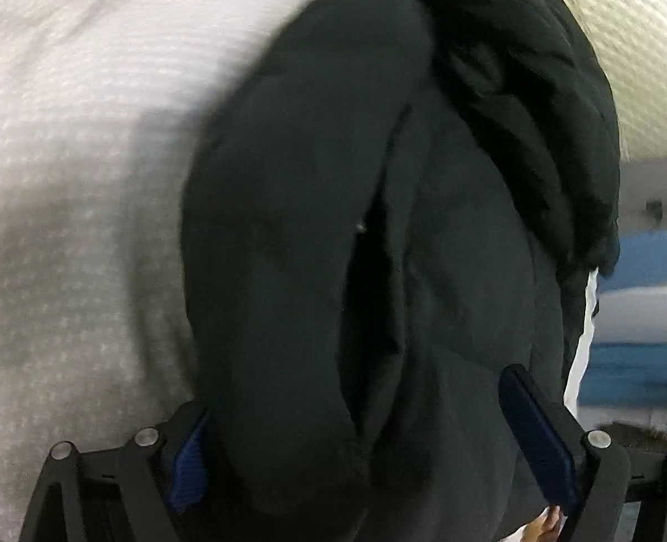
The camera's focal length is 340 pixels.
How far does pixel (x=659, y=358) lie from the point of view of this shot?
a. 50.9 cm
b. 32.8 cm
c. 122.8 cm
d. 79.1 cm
c
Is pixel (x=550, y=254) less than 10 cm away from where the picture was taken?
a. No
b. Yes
a
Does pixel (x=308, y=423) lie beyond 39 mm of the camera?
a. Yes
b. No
a
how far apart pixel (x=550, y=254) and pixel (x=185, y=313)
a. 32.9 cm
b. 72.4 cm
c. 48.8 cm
a
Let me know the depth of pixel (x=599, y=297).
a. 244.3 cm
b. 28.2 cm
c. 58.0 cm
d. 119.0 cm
d
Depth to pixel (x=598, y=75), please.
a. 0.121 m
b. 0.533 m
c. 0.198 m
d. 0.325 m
c
